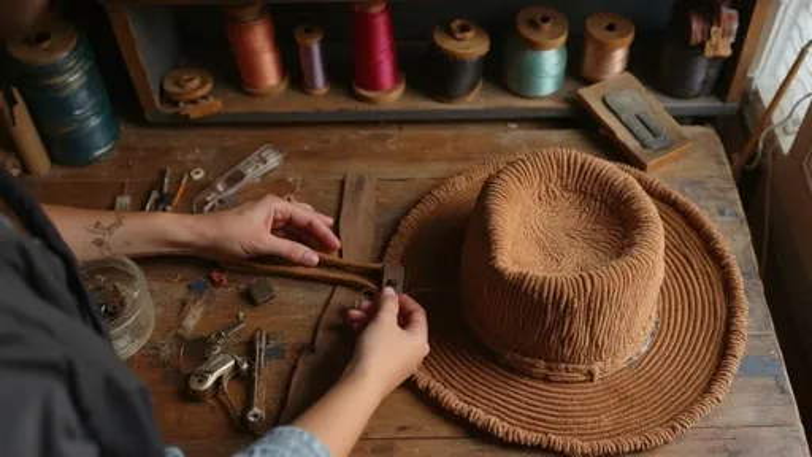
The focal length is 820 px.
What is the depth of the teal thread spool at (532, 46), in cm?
148.2
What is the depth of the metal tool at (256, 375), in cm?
117.9
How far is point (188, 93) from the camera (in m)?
1.542
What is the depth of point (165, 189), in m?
1.427
